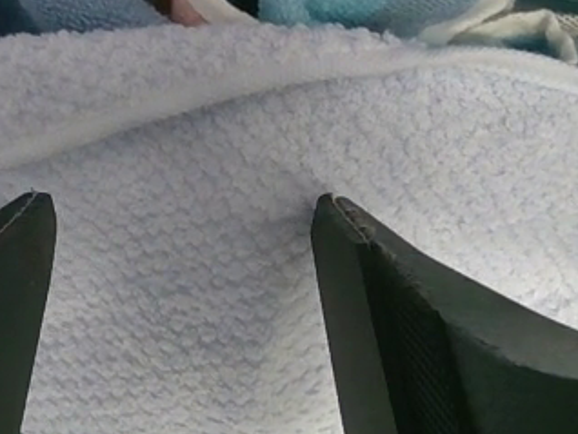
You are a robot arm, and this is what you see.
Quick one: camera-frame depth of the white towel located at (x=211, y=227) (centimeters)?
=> about 15.9 centimeters
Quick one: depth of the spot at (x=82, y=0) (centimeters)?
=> about 14.7 centimeters
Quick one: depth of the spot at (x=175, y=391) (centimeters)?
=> about 16.8 centimeters
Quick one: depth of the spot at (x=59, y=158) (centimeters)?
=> about 14.7 centimeters
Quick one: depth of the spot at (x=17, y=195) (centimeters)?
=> about 15.1 centimeters
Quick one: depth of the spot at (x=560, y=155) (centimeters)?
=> about 16.4 centimeters
